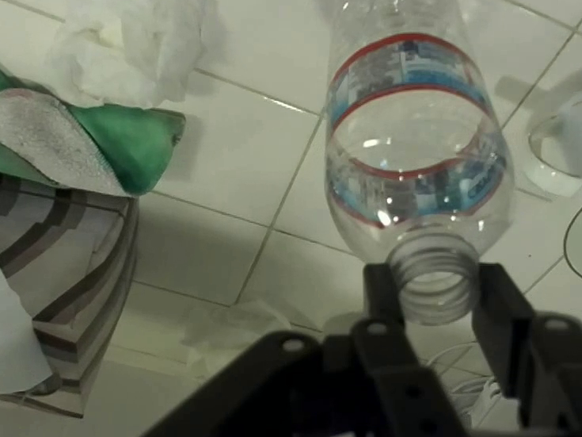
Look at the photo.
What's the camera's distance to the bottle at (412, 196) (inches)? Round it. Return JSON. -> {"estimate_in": 7}
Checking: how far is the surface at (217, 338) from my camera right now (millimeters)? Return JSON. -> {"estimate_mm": 537}
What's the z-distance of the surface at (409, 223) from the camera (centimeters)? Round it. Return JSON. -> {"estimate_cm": 18}
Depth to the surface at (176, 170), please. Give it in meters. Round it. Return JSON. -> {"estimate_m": 0.43}
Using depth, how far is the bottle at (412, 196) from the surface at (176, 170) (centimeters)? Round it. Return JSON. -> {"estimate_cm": 28}
